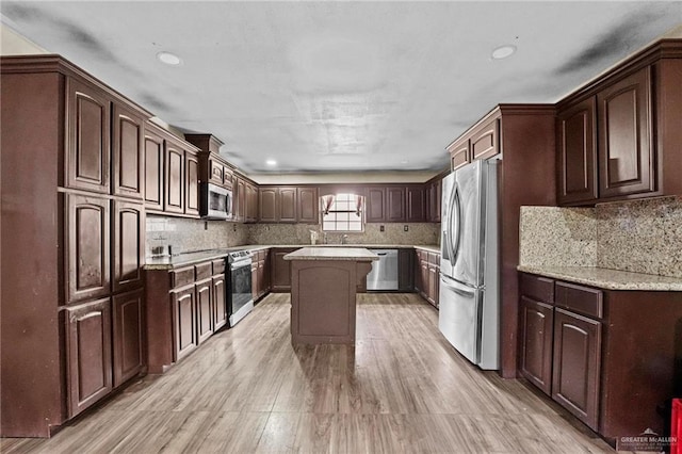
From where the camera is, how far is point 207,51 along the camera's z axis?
91.0 inches

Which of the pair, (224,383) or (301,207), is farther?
(301,207)

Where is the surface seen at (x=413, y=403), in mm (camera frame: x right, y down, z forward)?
(517, 1248, 2314)

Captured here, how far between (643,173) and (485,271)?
1242 millimetres

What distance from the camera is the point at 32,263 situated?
1.93 meters

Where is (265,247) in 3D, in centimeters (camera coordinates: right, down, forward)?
(-139, 38, 604)

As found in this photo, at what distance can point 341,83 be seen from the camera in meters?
2.83

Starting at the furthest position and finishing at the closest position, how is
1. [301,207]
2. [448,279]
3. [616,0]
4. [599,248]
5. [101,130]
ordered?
[301,207]
[448,279]
[599,248]
[101,130]
[616,0]

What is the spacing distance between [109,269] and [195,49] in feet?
5.47

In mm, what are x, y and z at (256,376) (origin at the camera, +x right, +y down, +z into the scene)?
(-708, 1251, 2732)

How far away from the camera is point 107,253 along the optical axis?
2312 mm

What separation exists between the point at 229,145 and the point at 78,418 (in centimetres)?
366

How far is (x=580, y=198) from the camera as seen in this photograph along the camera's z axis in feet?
8.13

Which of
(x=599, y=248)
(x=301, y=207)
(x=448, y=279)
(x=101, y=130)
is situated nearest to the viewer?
(x=101, y=130)

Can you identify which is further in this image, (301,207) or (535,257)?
(301,207)

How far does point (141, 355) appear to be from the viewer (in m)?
2.71

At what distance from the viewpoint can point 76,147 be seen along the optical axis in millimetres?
2039

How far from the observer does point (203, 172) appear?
420 cm

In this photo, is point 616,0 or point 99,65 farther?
point 99,65

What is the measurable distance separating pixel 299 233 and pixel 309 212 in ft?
1.83

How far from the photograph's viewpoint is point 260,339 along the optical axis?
12.1 feet

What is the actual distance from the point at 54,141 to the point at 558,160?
358cm

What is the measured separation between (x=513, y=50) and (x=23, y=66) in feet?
10.1
